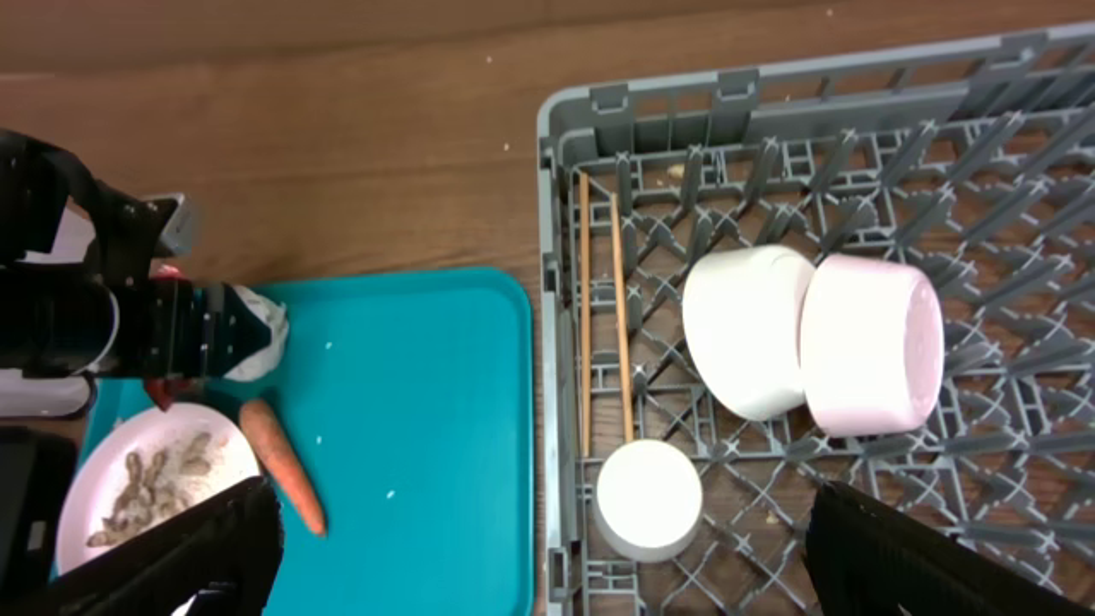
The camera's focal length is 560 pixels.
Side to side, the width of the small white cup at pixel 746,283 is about 6 cm.
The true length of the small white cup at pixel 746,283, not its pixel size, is 11 cm.
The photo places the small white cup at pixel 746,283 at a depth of 34 cm.
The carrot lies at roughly 46 cm from the camera.
